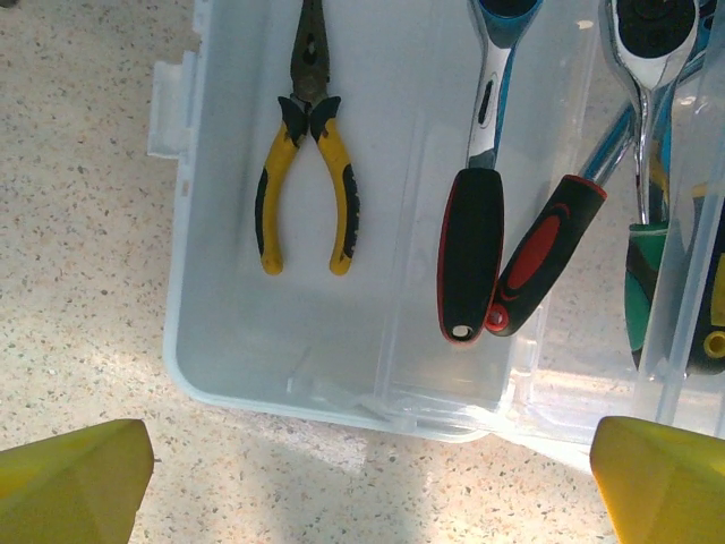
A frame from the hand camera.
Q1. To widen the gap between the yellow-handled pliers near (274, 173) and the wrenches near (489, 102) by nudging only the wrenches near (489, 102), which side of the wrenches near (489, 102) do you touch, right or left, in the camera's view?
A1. Left

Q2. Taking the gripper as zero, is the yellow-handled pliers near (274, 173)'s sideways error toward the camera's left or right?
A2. Left

